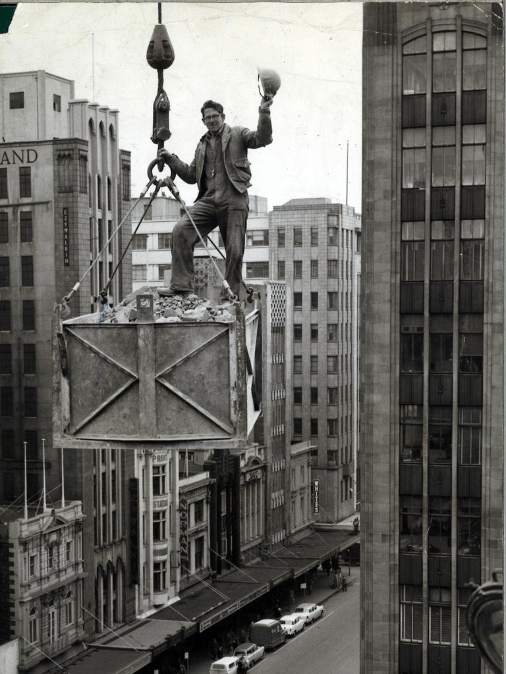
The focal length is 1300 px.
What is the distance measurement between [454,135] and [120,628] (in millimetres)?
14344

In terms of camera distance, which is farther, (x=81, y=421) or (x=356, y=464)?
(x=356, y=464)

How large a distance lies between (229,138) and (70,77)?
15.5 ft

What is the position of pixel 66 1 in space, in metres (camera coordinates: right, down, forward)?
(-1.82, -3.29, 12.77)

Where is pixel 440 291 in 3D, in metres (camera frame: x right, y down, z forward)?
(3.40, -0.83, 23.62)

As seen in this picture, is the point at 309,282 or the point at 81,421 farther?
the point at 309,282

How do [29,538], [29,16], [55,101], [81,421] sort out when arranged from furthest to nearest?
[29,538]
[55,101]
[29,16]
[81,421]

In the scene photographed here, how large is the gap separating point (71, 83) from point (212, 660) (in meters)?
18.0

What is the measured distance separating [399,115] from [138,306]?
14.2 m

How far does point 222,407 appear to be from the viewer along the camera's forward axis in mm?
9836

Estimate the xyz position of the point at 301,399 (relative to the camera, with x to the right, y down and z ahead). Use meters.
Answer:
(1.22, 1.58, 32.78)

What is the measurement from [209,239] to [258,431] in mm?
23528

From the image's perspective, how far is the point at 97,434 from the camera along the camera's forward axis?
32.7ft

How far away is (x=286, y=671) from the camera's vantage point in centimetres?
2916

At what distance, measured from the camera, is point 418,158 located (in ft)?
76.7

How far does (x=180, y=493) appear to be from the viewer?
105 feet

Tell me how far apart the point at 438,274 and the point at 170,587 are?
483 inches

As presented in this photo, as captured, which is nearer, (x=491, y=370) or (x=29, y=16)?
(x=29, y=16)

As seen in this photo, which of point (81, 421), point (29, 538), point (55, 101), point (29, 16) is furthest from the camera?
point (29, 538)

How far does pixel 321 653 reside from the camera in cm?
2917

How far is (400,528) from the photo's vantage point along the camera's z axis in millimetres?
23719

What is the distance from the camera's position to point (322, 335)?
3128 cm

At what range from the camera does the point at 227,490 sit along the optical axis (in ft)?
110
